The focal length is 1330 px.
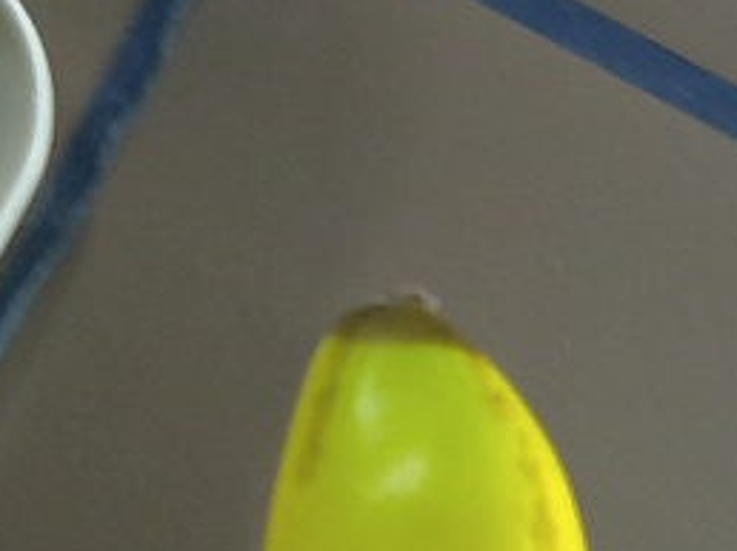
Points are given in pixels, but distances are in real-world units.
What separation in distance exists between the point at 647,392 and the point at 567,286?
0.027 m

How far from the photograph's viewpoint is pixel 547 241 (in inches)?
10.66

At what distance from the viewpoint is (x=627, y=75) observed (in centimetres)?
27.5

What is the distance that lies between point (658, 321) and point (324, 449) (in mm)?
153

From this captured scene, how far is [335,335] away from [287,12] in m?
0.139

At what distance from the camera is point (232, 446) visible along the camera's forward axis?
263 millimetres

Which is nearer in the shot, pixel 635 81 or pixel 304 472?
pixel 304 472

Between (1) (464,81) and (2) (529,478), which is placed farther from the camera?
(1) (464,81)

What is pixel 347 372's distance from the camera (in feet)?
0.450

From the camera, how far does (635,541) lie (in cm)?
26.7

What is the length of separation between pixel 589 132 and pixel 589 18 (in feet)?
0.078

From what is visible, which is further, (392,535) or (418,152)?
(418,152)

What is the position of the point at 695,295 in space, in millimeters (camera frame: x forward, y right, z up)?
(272, 67, -4)

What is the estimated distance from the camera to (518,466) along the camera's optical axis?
0.131m

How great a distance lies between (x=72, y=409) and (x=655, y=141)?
0.426 feet

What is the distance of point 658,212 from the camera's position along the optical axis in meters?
0.273

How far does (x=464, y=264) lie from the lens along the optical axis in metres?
0.269

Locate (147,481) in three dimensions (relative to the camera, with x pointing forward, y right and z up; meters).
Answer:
(0.261, -0.044, -0.041)

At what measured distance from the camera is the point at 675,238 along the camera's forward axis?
0.896 ft

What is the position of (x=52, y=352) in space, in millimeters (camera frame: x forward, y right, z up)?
(261, -62, -15)

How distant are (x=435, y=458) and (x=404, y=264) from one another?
0.463 feet
